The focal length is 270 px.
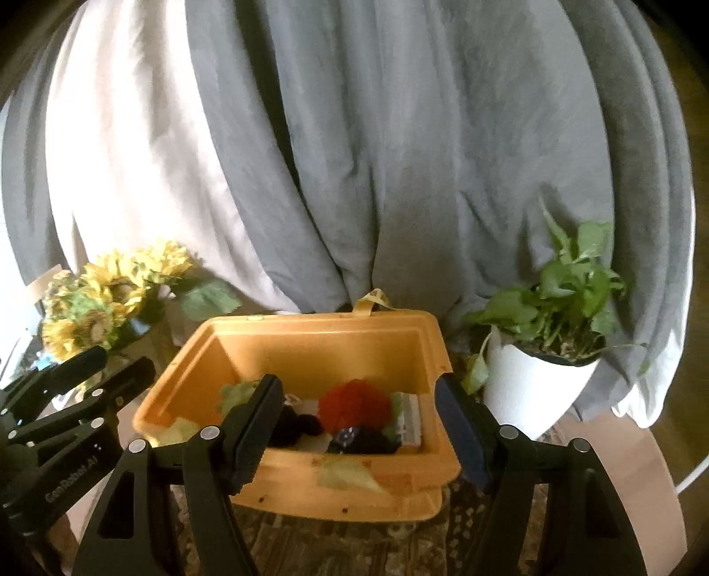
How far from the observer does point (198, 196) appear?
1.128 feet

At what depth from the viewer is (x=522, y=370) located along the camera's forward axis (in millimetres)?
222

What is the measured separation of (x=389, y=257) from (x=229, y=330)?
224 mm

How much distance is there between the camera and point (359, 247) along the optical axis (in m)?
0.359

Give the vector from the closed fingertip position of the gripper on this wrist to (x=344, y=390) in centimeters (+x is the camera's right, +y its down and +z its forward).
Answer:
(-1.6, 5.3, 14.5)

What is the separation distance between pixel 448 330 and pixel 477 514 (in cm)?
27.9

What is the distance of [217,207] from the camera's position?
381 millimetres

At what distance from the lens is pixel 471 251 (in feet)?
1.298

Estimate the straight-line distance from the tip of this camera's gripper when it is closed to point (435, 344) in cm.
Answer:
14.9

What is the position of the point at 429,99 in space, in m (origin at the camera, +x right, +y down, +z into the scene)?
(0.069, -0.203, 0.207)

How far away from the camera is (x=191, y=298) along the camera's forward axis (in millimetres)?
325

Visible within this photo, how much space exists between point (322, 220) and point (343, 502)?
0.328 m

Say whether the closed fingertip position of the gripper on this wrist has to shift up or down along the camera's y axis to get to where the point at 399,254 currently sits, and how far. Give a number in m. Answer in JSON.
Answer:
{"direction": "up", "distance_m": 0.095}

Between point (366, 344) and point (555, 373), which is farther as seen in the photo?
point (366, 344)

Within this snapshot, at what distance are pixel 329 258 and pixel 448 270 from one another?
15.8 cm

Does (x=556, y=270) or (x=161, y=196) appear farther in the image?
(x=161, y=196)

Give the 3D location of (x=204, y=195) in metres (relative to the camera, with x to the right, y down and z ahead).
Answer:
(-0.243, -0.172, 0.356)

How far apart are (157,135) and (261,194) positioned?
21.4cm

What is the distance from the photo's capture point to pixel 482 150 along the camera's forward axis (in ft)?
0.929

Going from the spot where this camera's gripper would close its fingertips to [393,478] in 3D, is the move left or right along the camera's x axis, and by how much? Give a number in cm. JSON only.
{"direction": "right", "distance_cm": 2.0}

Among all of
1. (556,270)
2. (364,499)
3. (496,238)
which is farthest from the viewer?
(496,238)

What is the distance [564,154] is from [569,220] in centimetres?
7.6

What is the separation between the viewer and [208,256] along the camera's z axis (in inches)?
14.54

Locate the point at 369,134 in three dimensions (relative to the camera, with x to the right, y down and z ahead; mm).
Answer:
(13, -211, 293)

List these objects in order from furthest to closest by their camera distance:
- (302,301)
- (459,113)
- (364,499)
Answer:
(302,301), (459,113), (364,499)

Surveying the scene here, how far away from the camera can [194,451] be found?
6.1 cm

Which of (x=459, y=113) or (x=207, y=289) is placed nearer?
(x=459, y=113)
